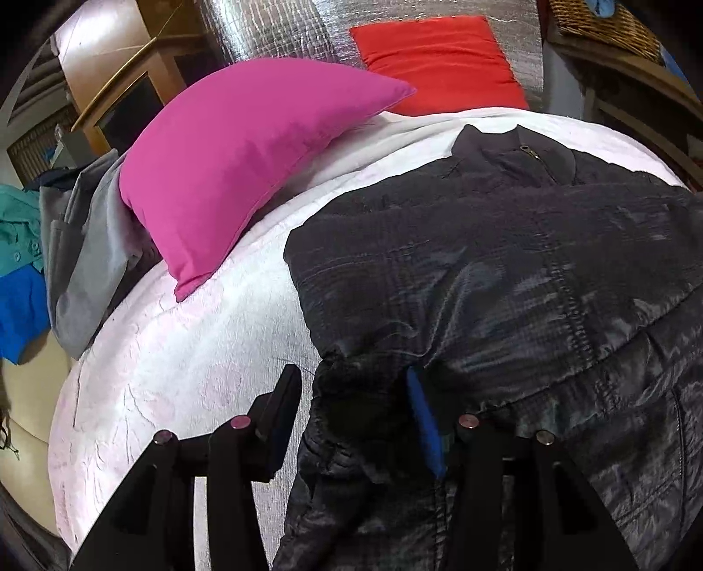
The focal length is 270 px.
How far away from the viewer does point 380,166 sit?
311 mm

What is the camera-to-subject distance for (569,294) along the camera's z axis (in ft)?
0.342

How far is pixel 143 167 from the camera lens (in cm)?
25.5

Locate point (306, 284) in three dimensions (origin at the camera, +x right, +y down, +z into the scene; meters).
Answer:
(-0.029, -0.011, 0.170)

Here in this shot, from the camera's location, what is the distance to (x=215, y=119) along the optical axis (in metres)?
0.238

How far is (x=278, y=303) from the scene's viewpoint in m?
0.212

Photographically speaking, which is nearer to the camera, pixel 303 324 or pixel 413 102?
pixel 303 324

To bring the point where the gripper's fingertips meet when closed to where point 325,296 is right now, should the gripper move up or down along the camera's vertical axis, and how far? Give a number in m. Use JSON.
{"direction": "up", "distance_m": 0.038}

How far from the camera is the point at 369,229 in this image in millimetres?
183

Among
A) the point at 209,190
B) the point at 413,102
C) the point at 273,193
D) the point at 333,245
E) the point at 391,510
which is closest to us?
the point at 391,510

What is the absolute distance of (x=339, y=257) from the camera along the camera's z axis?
172 mm

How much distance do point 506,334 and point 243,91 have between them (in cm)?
38.4

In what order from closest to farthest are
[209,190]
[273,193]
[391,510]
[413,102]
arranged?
[391,510]
[209,190]
[273,193]
[413,102]

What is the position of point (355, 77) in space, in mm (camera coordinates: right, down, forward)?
(4, -293, 262)

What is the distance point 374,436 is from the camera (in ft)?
0.349

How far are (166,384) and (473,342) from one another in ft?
0.792

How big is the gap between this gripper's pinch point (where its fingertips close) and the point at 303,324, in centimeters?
7.3

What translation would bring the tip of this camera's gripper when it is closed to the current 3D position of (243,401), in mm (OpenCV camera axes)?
(-74, 33, 34)

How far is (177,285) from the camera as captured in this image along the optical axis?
26.9 cm

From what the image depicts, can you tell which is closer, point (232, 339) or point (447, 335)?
point (447, 335)

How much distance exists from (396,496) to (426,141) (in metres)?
0.408

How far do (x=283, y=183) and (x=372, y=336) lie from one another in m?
0.230

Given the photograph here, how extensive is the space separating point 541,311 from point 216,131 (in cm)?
34.0

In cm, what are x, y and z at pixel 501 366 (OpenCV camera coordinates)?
(6.6, 2.9, 10.4)

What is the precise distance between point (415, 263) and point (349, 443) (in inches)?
4.04

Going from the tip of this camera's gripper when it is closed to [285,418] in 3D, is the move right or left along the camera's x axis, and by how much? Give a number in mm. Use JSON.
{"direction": "left", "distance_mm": 23}

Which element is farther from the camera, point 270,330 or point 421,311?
point 270,330
